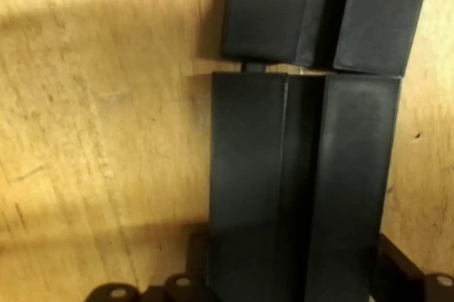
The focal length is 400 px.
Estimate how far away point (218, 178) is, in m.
0.143
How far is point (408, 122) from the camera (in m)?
0.157
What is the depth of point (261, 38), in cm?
13.2
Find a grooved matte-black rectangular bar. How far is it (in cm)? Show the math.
Pixel: (361, 96)
Endpoints: (313, 205), (382, 213)
Apparent span = √((382 − 313)² + (213 − 205)²) = 69 px
Physical span ≈ 2.5 cm
Distance = focal length × physical span / apparent span = 400 × 2.5 / 69 = 14.5 cm
